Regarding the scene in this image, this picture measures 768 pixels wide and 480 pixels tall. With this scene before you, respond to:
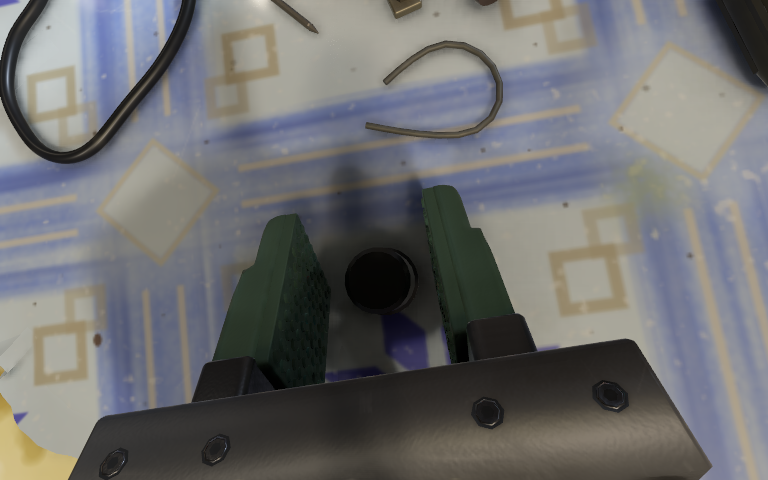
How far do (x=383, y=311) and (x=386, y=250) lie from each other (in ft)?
0.062

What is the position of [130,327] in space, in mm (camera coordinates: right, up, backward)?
(-101, -35, -157)

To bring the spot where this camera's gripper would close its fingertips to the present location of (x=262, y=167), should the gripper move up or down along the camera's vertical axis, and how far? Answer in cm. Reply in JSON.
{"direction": "up", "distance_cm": 3.1}

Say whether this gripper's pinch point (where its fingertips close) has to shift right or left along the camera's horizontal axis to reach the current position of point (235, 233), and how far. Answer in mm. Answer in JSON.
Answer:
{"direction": "left", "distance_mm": 55}

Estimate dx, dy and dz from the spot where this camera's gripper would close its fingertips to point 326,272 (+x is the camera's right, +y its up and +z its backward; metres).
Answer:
(-0.018, -0.011, -0.019)

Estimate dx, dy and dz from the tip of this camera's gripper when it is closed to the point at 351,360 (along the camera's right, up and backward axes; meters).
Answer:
(-0.008, -0.043, -0.014)

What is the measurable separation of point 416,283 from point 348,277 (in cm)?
3.1

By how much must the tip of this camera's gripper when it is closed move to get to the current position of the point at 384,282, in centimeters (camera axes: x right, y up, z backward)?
(0.4, -1.2, 1.0)

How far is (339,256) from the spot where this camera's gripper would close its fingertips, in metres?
0.024

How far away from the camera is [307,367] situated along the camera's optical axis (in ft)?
0.344

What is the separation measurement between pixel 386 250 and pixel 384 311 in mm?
19

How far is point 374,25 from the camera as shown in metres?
0.160

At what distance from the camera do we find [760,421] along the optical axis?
129 mm

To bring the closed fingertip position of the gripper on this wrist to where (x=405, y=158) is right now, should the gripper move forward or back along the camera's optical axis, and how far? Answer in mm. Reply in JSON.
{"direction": "forward", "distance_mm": 21}

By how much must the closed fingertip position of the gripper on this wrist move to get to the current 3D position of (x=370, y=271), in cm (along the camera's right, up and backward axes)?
(0.0, -0.8, 0.9)

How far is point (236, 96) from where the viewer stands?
163 mm

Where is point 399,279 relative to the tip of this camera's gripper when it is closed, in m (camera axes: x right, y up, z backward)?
(0.009, -0.011, 0.011)

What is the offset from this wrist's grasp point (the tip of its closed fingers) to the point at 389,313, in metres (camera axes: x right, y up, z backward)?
(0.006, -0.025, -0.011)

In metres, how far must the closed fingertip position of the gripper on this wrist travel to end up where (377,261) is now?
0.011

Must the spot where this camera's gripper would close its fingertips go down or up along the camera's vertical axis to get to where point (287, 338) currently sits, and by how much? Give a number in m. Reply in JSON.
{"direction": "down", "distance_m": 0.022}
